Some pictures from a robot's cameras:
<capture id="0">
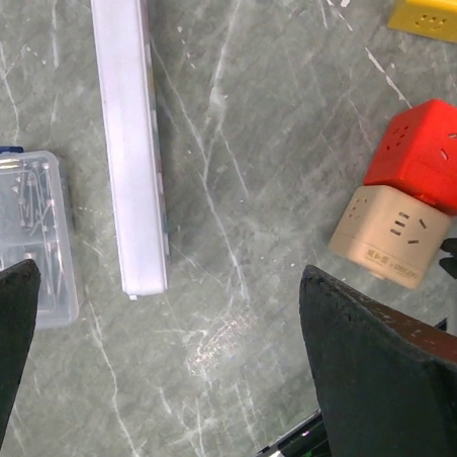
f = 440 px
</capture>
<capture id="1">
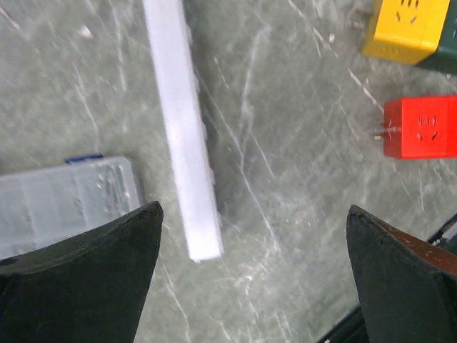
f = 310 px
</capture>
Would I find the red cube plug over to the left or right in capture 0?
Right
